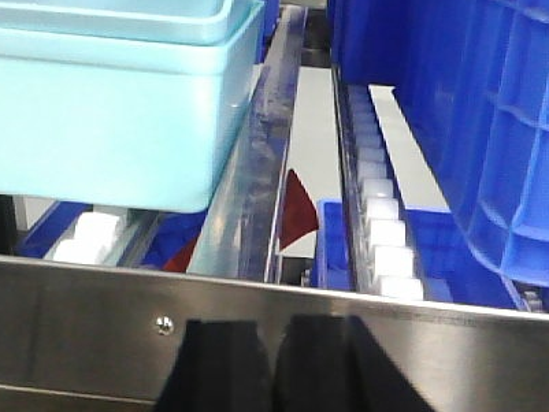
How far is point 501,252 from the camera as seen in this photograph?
35.5 cm

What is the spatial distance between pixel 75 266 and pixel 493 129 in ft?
0.760

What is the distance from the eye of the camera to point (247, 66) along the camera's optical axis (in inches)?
18.25

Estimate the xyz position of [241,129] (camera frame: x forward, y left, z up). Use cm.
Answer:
(50.4, 2.5, 5.8)

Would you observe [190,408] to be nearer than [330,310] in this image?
Yes

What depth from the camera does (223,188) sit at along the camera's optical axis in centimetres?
41.3

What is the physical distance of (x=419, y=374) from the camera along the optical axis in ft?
0.993

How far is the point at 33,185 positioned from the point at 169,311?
148 millimetres

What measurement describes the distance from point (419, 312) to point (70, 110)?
0.711 feet

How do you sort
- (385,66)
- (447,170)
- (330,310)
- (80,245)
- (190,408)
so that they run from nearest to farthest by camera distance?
(190,408) < (330,310) < (80,245) < (447,170) < (385,66)

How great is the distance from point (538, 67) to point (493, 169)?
0.223 ft

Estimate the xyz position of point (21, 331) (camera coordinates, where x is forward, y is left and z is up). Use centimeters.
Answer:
(30.9, 11.4, -5.7)

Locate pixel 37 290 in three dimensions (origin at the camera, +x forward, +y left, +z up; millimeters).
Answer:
(302, 105, -38)

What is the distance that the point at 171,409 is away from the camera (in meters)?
0.086

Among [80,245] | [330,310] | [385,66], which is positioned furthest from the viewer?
[385,66]

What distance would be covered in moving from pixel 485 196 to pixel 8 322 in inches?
10.07

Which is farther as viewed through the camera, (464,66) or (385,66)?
(385,66)

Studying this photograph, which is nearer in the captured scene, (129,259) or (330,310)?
(330,310)

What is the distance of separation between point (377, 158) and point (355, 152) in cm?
2.3

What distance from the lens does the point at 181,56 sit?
1.156 ft

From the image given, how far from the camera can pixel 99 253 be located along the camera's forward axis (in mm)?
365

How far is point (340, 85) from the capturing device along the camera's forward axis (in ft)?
2.355

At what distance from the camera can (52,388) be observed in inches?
12.48
